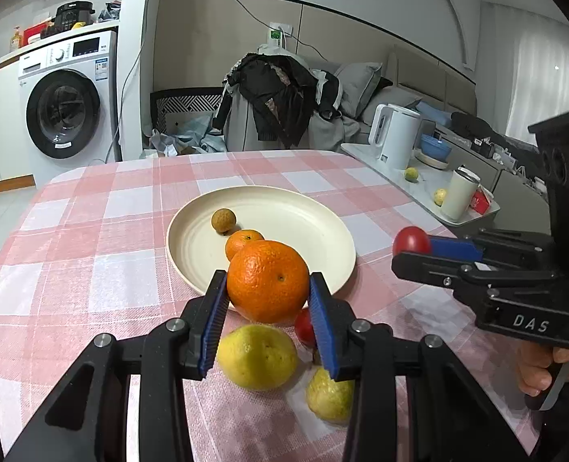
<question>Need depth of pixel (333, 176) from the camera. (Unit: millimetres)</question>
<answer>462 mm</answer>
<question>Where along the depth axis is pixel (337, 83), counting from the camera, in millimetres?</question>
<answer>1178 mm</answer>
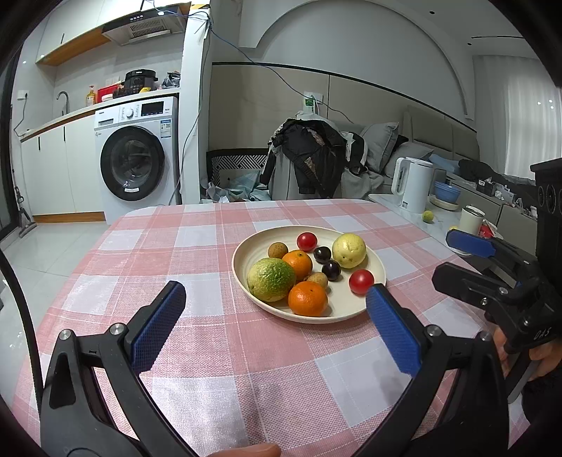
<question>Need depth of pixel (106, 328) from the camera. (Unit: millimetres)</question>
<answer>156 mm</answer>
<question>Where along the depth axis is pixel (139, 353), counting from the camera, in millimetres?</question>
<answer>57 mm</answer>
